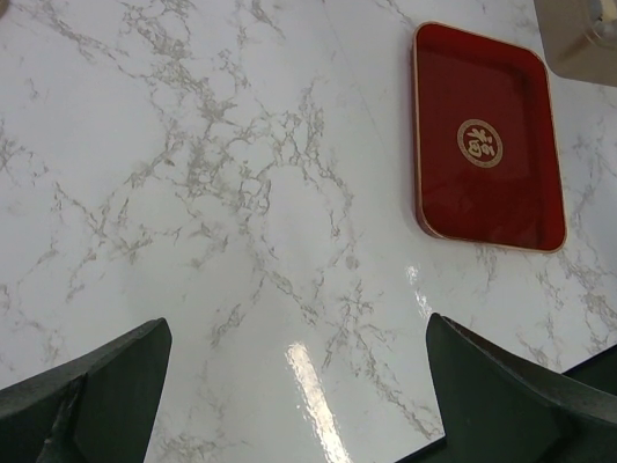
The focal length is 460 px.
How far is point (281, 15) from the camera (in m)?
0.442
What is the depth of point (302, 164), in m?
0.409
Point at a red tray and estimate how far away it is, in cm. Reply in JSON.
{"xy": [487, 183], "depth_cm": 46.2}
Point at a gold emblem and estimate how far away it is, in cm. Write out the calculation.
Position in the image: (480, 144)
Edge pixels: (462, 124), (499, 161)
Size in the image = √((499 - 462)² + (161 - 124)²) = 52 px
Real size ≈ 5.5 cm
Distance from the camera = focal length · real size / size in the image = 460 · 5.5 / 52 = 48.7 cm
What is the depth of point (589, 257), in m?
0.481
